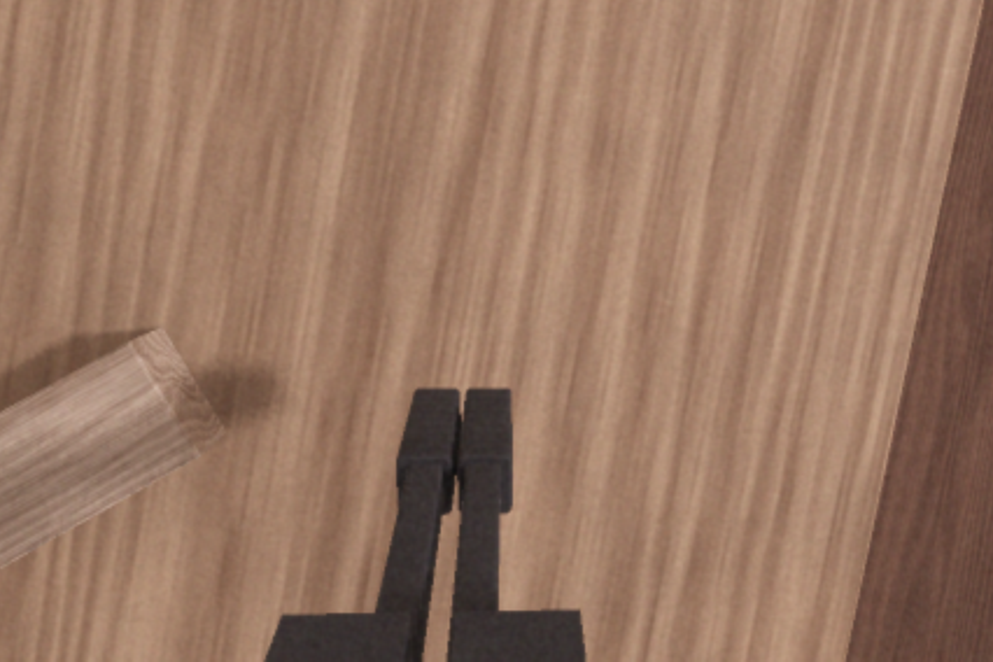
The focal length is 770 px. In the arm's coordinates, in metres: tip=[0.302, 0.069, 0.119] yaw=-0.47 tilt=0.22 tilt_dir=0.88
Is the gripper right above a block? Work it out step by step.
Block: at (78, 446)
Spot straight below the gripper: (465, 359)
Error right in the image ≈ -0.097 m
Error up in the image ≈ -0.016 m
Image right, in the arm's axes = (cos(yaw), sin(yaw)) = (cos(-0.47), sin(-0.47)) = (0.892, -0.453)
Image up, in the arm's axes = (-sin(yaw), cos(yaw)) = (0.453, 0.892)
Move = error right · image right + error up · image up = -0.097 · (0.892, -0.453) + (-0.016) · (0.453, 0.892) = (-0.094, 0.030) m
New position = tip + move = (0.302, 0.069) + (-0.094, 0.030) = (0.208, 0.099) m
Length of the move = √((-0.094)² + 0.030²) = 0.099 m
Lined up (within 0.02 m)? 0.099 ≥ 0.02, so no
